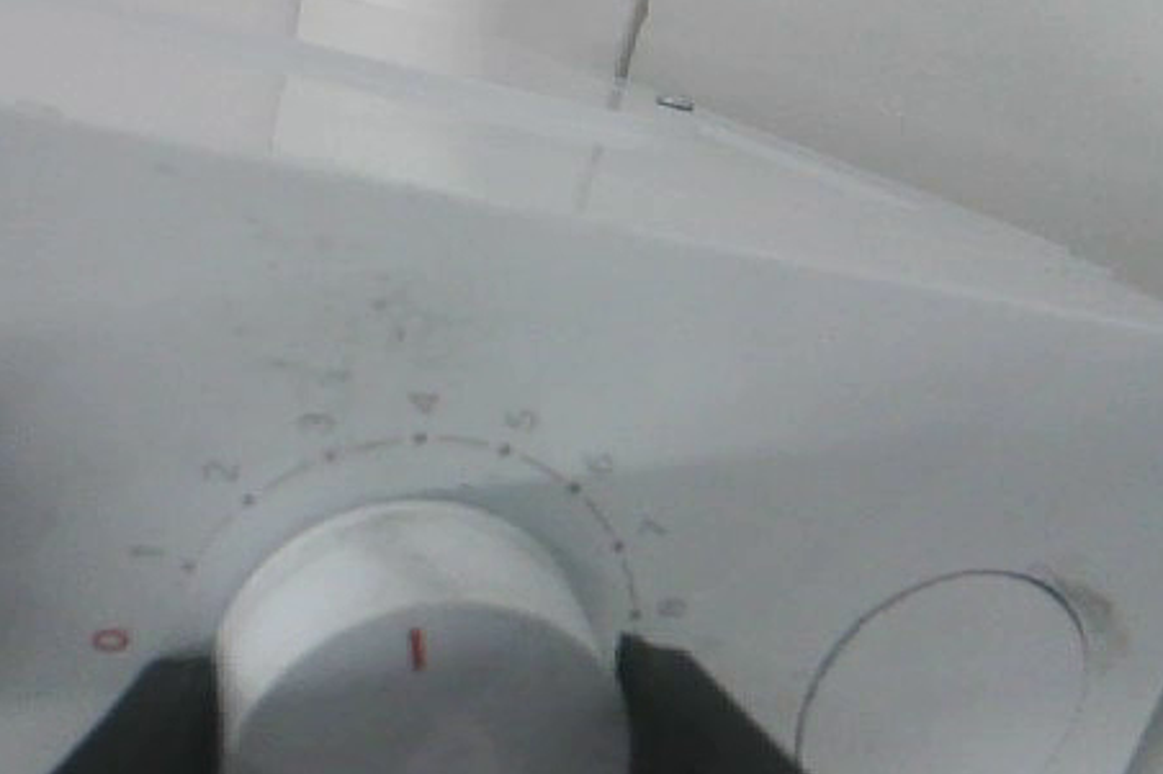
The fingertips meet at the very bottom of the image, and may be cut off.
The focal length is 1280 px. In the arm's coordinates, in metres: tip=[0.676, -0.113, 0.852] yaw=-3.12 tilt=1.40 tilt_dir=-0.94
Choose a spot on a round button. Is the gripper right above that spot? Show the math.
Round button: at (425, 736)
Spot straight below the gripper: (408, 748)
Gap right in the picture ≈ 0.013 m
Gap up in the picture ≈ -0.003 m
Picture right, in the arm's axes = (cos(yaw), sin(yaw)) = (cos(-3.12), sin(-3.12)) = (-1.000, -0.022)
Picture up, in the arm's axes = (-sin(yaw), cos(yaw)) = (0.022, -1.000)
Move = gap right × picture right + gap up × picture up = 0.013 × (-1.000, -0.022) + (-0.003) × (0.022, -1.000) = (-0.013, 0.003) m
Target = tip + move = (0.676, -0.113) + (-0.013, 0.003) = (0.663, -0.110) m
Distance to move = √((-0.013)² + 0.003²) = 0.013 m
Lined up (within 0.02 m)? 0.013 < 0.02, so yes
